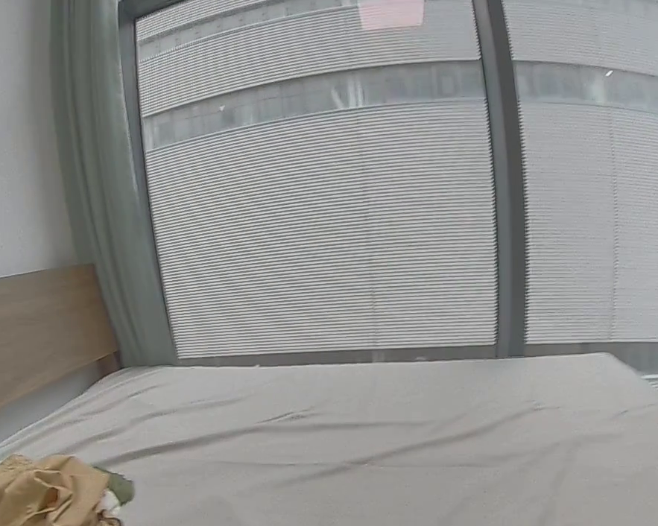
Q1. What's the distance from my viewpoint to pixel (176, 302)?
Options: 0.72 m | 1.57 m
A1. 1.57 m

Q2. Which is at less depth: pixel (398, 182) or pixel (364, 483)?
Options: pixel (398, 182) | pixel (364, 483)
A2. pixel (364, 483)

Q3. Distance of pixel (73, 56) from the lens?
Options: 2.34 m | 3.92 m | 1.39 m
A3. 1.39 m

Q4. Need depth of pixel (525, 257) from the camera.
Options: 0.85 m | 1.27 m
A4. 1.27 m

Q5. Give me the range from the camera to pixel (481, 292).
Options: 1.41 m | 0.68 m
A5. 1.41 m

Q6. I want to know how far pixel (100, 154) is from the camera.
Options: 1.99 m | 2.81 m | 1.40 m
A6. 1.40 m

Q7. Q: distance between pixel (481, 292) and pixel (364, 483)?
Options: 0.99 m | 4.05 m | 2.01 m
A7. 0.99 m

